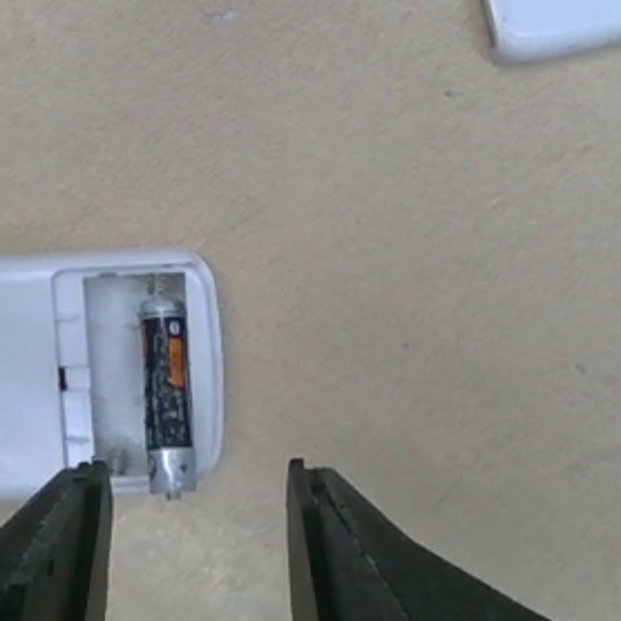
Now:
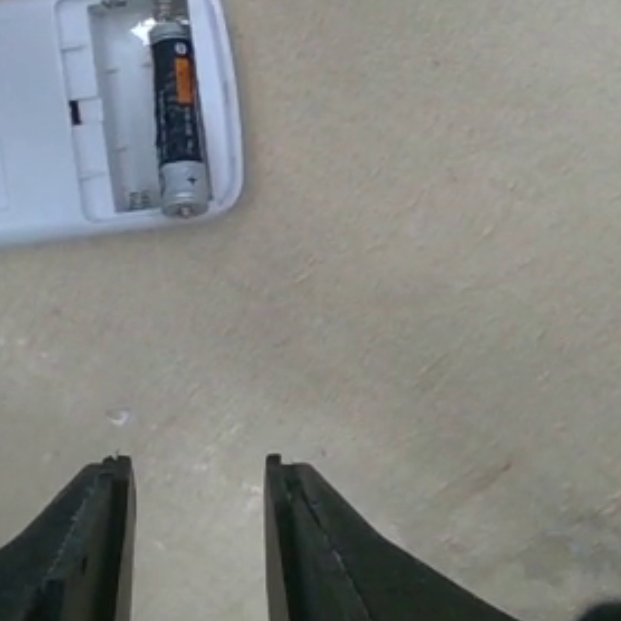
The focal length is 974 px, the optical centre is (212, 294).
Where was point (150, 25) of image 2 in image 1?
[144, 298]
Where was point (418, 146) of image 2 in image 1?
[383, 418]
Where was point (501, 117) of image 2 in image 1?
[459, 398]
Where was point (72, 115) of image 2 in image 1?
[60, 381]
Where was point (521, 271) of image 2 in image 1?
[464, 534]
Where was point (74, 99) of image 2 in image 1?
[63, 366]
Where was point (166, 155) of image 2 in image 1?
[158, 438]
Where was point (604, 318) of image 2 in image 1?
[531, 578]
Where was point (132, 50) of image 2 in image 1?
[127, 326]
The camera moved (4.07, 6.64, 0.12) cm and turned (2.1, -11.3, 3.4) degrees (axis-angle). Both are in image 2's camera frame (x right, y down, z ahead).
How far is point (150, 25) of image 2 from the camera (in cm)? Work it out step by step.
Same point in image 1: (144, 298)
Lens distortion: small
Corrected for the turn = (144, 298) rotated by (-2.1, 11.3, -3.4) degrees = (338, 332)
Disparity in y = 332 − 25 = 307 px
Pixels from centre = 332 − 294 = 38 px
Depth = (focal length × move down − pixels from centre × move ahead) / disparity = (974 × 6.64 − 38 × 0.12) / 307 = (6467.36 − 4.56) / 307 = 6462.8 / 307 = 21.1 cm
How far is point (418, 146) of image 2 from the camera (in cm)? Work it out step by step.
Same point in image 1: (383, 418)
Lens distortion: small
Corrected for the turn = (383, 418) rotated by (-2.1, 11.3, -3.4) degrees = (601, 446)
Disparity in y = 446 − 146 = 300 px
Pixels from centre = 446 − 294 = 152 px
Depth = (focal length × move down − pixels from centre × move ahead) / disparity = (974 × 6.64 − 152 × 0.12) / 300 = (6467.36 − 18.24) / 300 = 6449.12 / 300 = 21.5 cm
